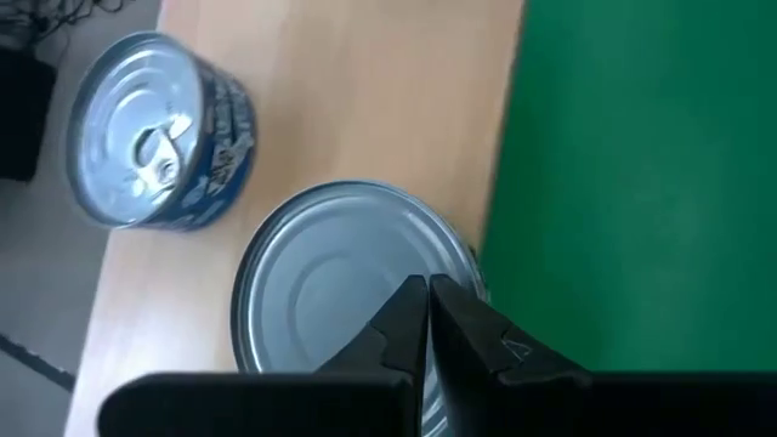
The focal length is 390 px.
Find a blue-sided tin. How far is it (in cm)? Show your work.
Position in the image: (163, 128)
Opposite edges: (143, 226), (180, 44)
Span in pixels = √((180 − 143)² + (226 − 44)²) = 186 px
Physical span ≈ 7.7 cm
Depth = focal length × physical span / span in pixels = 390 × 7.7 / 186 = 16.1 cm
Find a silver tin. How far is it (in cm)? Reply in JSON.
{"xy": [355, 236], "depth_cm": 11.8}
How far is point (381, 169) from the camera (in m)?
0.158
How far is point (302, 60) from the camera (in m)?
0.178
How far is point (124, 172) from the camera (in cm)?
16.8
